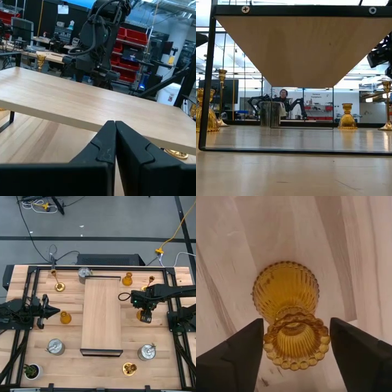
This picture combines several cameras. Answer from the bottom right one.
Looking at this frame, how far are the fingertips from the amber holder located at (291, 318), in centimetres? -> approx 1.3 centimetres
